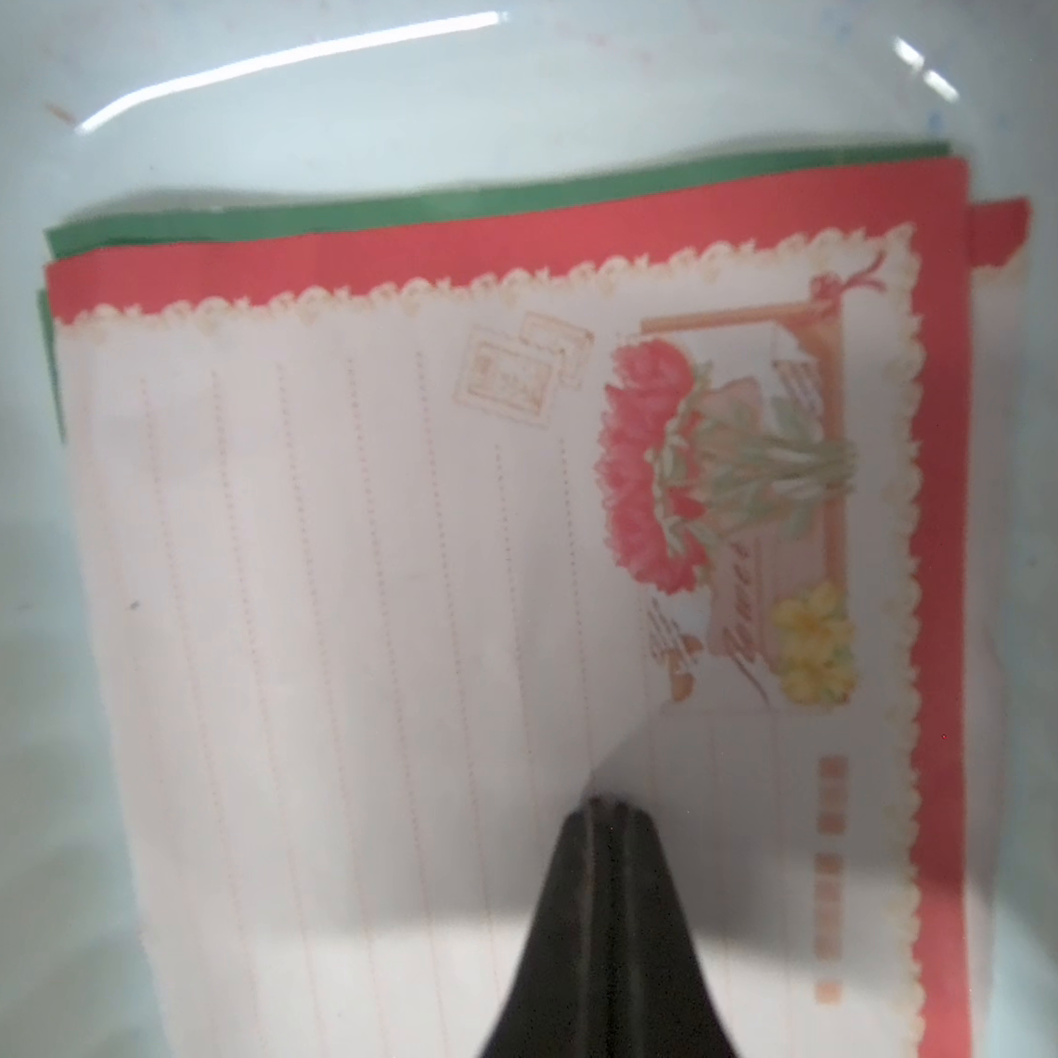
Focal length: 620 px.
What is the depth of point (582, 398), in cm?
8.4
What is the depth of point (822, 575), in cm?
8.7
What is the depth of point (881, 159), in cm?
8.0
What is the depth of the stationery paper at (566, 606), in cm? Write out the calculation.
Real size ≈ 12.7 cm
Opposite edges: (90, 608), (967, 606)
Size in pixels = √((967 - 90)² + (608 - 606)²) = 877 px
Depth = focal length × real size / size in pixels = 620 × 12.7 / 877 = 9.0 cm
